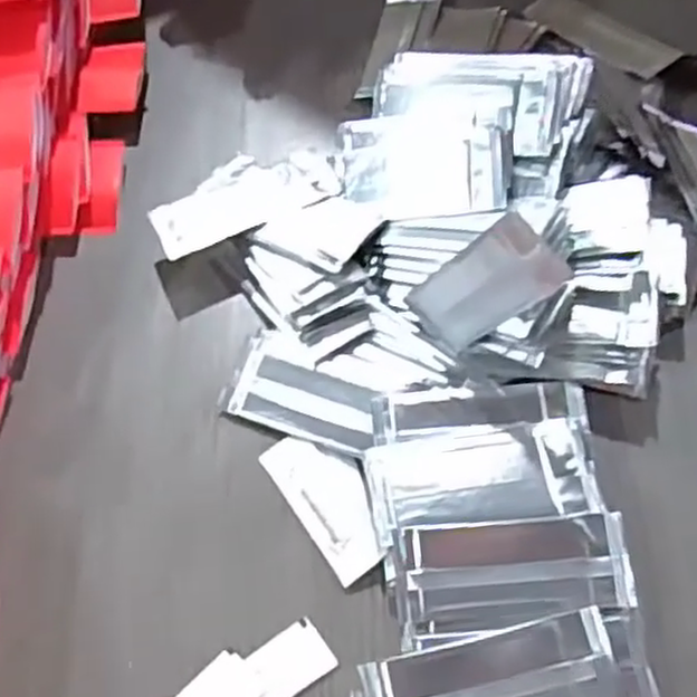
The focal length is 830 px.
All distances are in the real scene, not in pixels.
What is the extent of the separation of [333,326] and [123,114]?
9.56 inches

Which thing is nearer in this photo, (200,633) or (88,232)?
(200,633)

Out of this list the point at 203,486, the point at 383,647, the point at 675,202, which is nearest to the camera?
the point at 383,647

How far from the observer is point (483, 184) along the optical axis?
0.51m

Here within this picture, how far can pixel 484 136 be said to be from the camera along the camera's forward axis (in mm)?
506

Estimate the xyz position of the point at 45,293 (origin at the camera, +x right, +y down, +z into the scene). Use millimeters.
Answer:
(-202, -37, 553)

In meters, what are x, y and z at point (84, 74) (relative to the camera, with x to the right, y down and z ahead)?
(-0.198, -0.207, 0.622)

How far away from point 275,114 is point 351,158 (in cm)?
10.4

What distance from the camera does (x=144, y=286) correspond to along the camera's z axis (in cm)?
55.6

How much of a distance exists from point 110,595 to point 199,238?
22.1 centimetres

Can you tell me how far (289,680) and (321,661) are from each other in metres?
0.02

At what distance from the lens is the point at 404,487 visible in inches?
17.86

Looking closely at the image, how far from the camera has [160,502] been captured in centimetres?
48.0

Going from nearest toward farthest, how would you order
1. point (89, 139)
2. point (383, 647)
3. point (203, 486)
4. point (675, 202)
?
point (383, 647) → point (203, 486) → point (675, 202) → point (89, 139)

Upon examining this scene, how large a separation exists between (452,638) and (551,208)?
247 millimetres

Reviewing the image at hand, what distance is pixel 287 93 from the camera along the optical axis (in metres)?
0.64

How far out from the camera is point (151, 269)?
1.840 ft

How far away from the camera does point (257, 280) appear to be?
53.5 cm

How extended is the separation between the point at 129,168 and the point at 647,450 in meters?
0.40

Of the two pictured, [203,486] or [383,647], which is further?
[203,486]

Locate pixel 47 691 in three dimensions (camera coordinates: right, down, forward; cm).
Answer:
(-15.5, 17.6, 43.0)

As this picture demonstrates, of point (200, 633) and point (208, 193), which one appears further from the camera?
point (208, 193)

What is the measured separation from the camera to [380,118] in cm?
54.4
